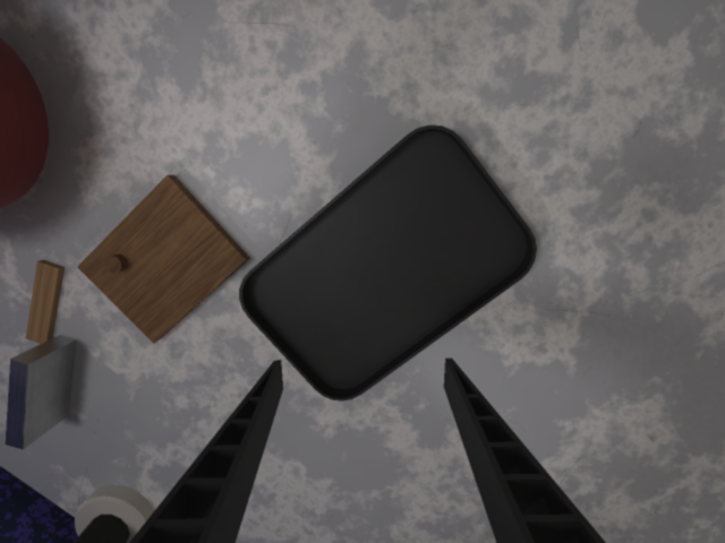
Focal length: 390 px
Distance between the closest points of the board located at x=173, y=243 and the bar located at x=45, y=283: 2.3 centimeters
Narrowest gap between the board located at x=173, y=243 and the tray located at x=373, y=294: 1.0 centimeters
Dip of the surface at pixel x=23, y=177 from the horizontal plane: 77°
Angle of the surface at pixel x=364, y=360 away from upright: 90°
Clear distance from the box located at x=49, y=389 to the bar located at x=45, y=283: 0.8 centimeters
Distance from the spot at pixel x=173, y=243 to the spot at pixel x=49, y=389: 20.5 centimeters
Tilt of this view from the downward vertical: 14°
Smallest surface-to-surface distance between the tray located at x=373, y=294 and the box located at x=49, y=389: 19.8 centimeters
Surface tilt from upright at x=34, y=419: 0°
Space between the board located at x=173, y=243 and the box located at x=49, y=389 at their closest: 7.2 centimeters
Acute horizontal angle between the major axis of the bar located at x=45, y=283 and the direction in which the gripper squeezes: 70°
